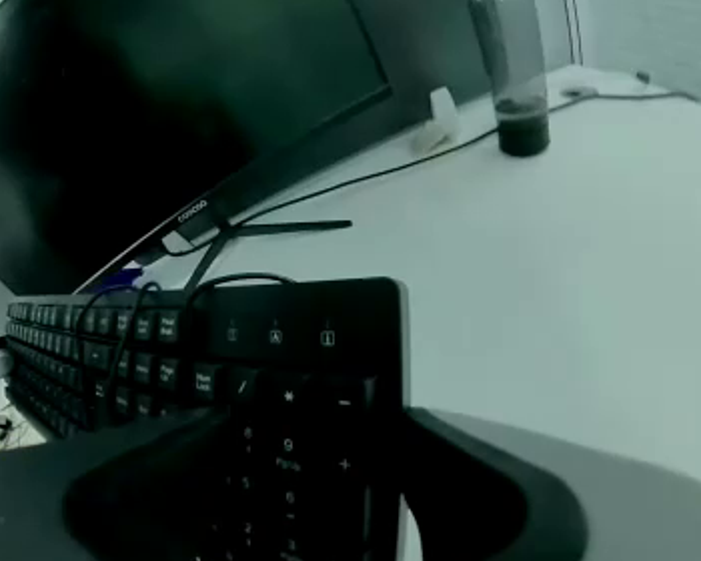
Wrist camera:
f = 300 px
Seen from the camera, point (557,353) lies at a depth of 0.204 m.
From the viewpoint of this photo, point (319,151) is 0.478 m away.
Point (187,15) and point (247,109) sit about 0.128 m from each other.
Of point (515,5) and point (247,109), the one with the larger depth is point (247,109).
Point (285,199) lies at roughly 0.488 m from the camera.
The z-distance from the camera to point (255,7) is 0.247 m.
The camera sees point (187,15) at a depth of 0.224 m.
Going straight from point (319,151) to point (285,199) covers 0.100 m.
